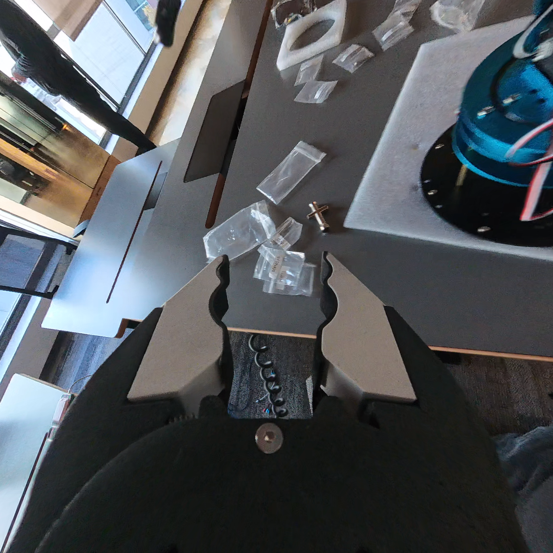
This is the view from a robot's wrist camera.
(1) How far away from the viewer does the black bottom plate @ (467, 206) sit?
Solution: 20 centimetres
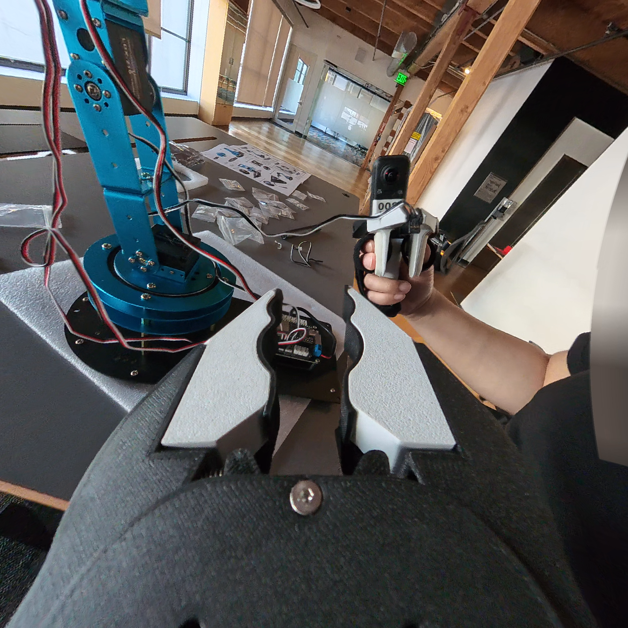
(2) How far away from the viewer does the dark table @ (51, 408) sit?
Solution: 20 centimetres
